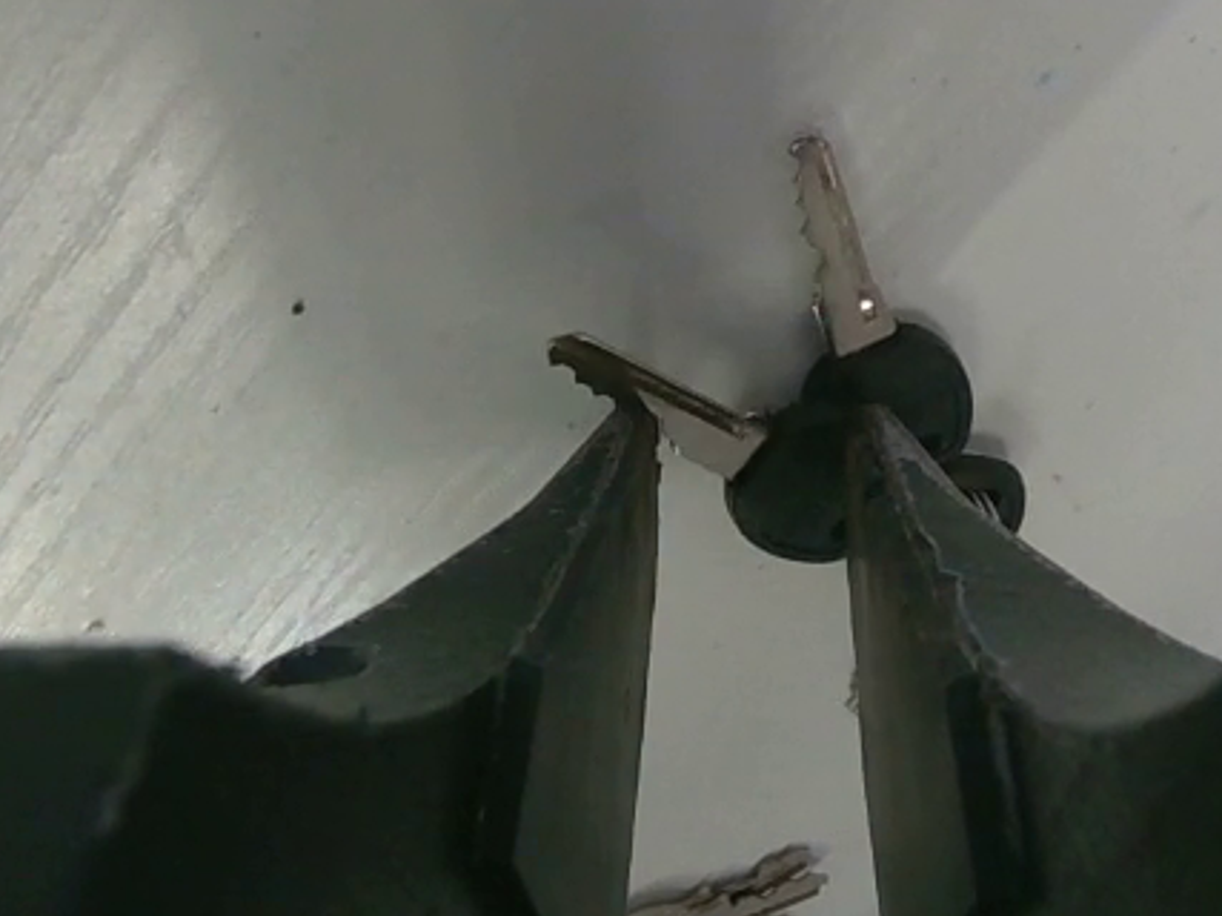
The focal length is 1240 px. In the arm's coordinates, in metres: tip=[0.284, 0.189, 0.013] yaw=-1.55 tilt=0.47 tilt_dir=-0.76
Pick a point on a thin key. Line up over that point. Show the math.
Thin key: at (854, 319)
Going straight down, the gripper lands at: (733, 402)
Gap right in the image ~ 0.014 m
Gap up in the image ~ 0.010 m
Image right, in the arm's axes = (cos(yaw), sin(yaw)) = (cos(-1.55), sin(-1.55)) = (0.021, -1.000)
Image up, in the arm's axes = (-sin(yaw), cos(yaw)) = (1.000, 0.021)
Move = gap right * image right + gap up * image up = 0.014 * (0.021, -1.000) + 0.010 * (1.000, 0.021) = (0.010, -0.014) m
New position = tip + move = (0.284, 0.189) + (0.010, -0.014) = (0.294, 0.175) m
Length of the move = sqrt(0.010**2 + (-0.014)**2) = 0.017 m
Lined up before the move (within 0.02 m)? 0.017 < 0.02, so yes
